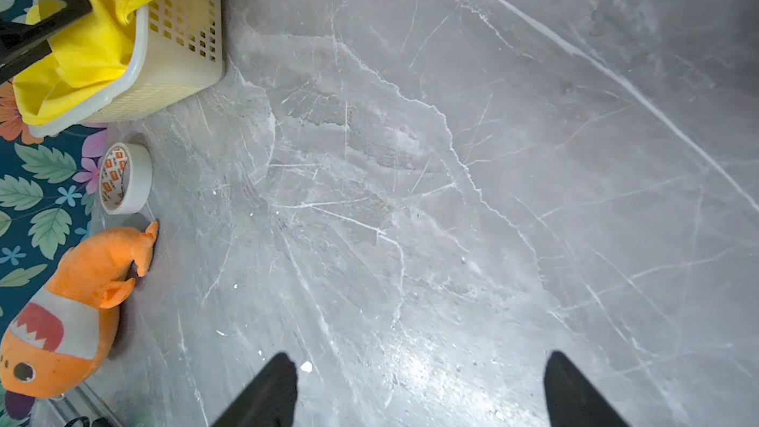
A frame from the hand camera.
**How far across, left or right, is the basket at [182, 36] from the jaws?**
23.4 cm to the left

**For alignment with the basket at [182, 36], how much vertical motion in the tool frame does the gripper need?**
3.2 cm up

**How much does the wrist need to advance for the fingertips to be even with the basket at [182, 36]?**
32.5 cm

